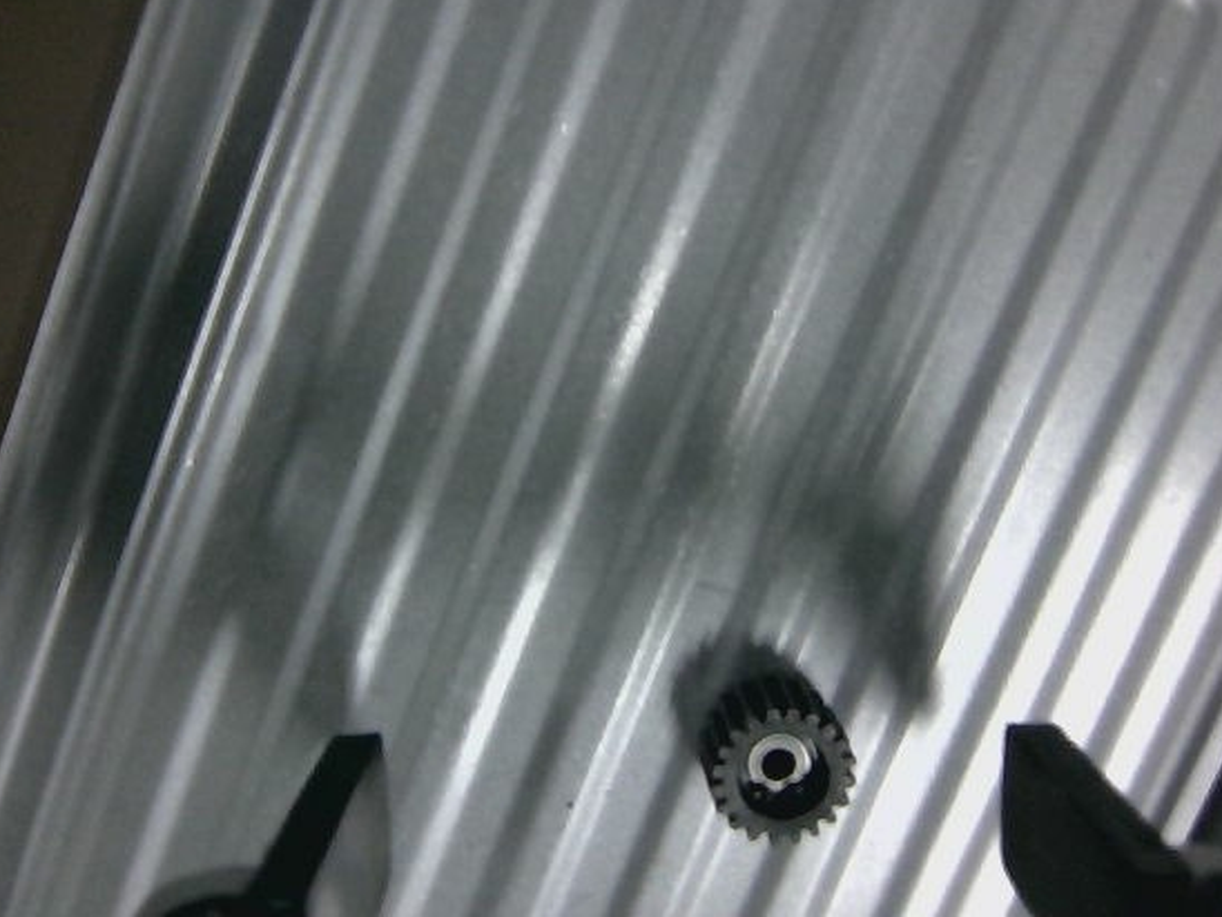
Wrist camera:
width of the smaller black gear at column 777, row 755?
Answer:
2.1 cm.
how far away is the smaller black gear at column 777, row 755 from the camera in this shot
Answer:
15.5 cm.
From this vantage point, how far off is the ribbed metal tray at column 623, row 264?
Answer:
15.2 cm.
